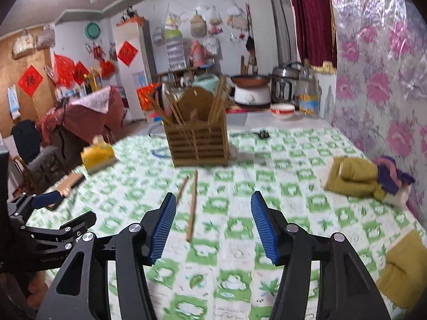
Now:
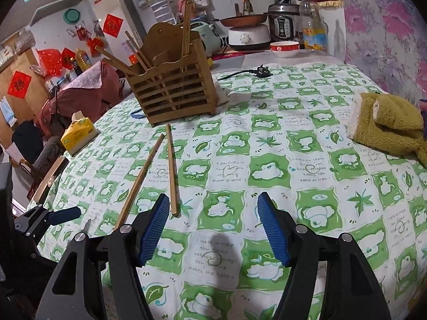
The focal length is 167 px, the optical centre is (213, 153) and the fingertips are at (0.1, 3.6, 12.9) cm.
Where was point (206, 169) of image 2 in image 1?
[226, 204]
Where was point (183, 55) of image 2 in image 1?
[210, 117]
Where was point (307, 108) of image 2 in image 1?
[294, 167]
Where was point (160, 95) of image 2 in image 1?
[187, 144]
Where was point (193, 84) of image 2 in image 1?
[216, 142]
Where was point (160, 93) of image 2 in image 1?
[187, 143]
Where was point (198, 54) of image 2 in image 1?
[223, 120]
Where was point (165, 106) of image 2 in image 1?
[190, 154]
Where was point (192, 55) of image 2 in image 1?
[221, 122]
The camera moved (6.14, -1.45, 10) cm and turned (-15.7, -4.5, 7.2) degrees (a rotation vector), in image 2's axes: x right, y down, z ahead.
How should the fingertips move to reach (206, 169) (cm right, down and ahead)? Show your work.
Same point in image 1: (226, 204)
Lens distortion: small
With the camera's turn undone = (226, 204) rotated by (15.7, 4.5, -7.2) degrees = (242, 154)
Disparity in x = 242 − 206 = 36 px
Pixels from centre = 242 − 213 = 29 px
Depth = (focal length × move right − pixels from centre × move ahead) ÷ disparity = (167 × 6.14 − 29 × 10) ÷ 36 = (1025.38 − 290) ÷ 36 = 735.38 ÷ 36 = 20.4 cm
Right of the camera = (x − centre x) × depth ÷ focal length = (206 − 213) × 20.4 ÷ 167 = -0.9 cm
Down from the camera = (y − centre y) × depth ÷ focal length = (169 − 153) × 20.4 ÷ 167 = 2.0 cm
Offset = (right, down, depth) − fingertips = (-0.9, 2.0, 20.4) − (0.1, 3.6, 12.9) = (-1.0, -1.6, 7.5) cm
If I closed now, would that point be between the fingertips? no
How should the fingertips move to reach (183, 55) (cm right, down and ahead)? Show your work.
Same point in image 1: (210, 117)
Lens distortion: too large to triangulate
Depth by eye ≈ 23.7 cm
Right of the camera ≈ -5.0 cm
Down from the camera ≈ -16.1 cm
Offset = (right, down, depth) − fingertips = (-5.0, -16.1, 23.7) − (0.1, 3.6, 12.9) = (-5.1, -19.7, 10.8) cm
If I closed now, would that point be between the fingertips? no
